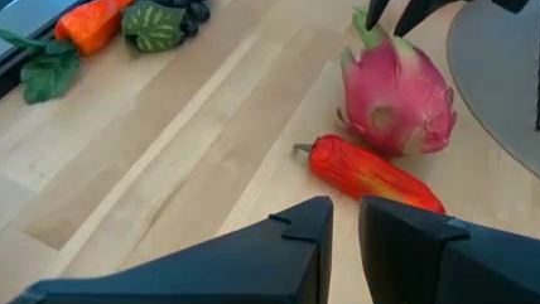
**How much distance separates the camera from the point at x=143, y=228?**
Estimated at 12.7 inches.

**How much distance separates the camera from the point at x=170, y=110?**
Estimated at 15.4 inches.

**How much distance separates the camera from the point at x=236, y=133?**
Estimated at 15.0 inches.

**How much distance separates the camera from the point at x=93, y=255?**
Estimated at 12.2 inches.

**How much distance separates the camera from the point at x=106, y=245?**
Estimated at 12.3 inches.

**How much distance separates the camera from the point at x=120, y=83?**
Estimated at 16.0 inches.

